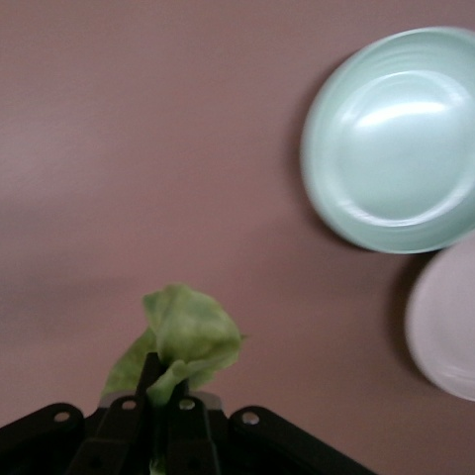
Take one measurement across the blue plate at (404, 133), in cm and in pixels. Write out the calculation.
True span ≈ 19.9 cm
Edges: (403, 33), (403, 252)
Span in pixels = 252 - 33 = 219 px
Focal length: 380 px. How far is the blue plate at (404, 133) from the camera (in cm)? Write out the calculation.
Depth = focal length · true span / span in pixels = 380 · 19.9 / 219 = 34.5 cm
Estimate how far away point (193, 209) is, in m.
0.39
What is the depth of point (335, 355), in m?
0.42
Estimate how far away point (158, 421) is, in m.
0.13
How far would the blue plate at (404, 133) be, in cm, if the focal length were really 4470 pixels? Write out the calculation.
Depth = focal length · true span / span in pixels = 4470 · 19.9 / 219 = 406.2 cm
